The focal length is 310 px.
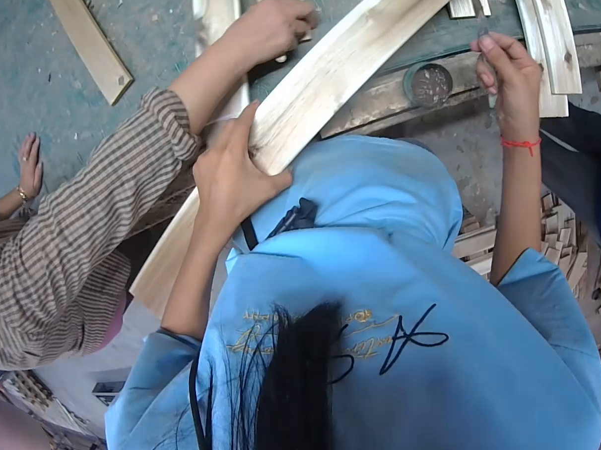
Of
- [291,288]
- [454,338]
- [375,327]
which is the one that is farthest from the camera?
[291,288]

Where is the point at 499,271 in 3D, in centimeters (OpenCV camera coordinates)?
(25.6, 6.2, 33.3)

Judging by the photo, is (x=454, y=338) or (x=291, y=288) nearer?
(x=454, y=338)

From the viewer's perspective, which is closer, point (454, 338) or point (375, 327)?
point (454, 338)

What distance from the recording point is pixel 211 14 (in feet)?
1.16

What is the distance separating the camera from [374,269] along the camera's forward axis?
0.25 metres

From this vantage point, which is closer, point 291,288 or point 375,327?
point 375,327

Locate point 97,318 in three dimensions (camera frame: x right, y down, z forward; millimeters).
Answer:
(-476, 219, 576)

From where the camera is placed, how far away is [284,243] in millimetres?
309

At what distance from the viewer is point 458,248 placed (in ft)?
3.37

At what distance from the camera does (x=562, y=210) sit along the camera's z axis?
1.21 metres

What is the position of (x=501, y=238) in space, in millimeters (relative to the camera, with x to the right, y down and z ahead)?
(254, 19, 328)

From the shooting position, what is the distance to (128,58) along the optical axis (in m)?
0.43

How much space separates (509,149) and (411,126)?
0.99 meters

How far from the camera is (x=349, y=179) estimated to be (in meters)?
0.36

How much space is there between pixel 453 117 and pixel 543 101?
901 mm

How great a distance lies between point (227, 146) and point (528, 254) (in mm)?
367

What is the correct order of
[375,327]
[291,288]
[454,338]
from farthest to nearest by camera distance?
[291,288] → [375,327] → [454,338]

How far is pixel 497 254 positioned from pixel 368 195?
0.634ft

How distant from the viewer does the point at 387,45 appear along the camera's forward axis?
293 mm

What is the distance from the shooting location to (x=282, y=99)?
0.33m

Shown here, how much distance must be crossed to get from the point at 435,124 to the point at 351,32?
105.5 centimetres

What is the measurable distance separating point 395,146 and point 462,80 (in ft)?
0.50
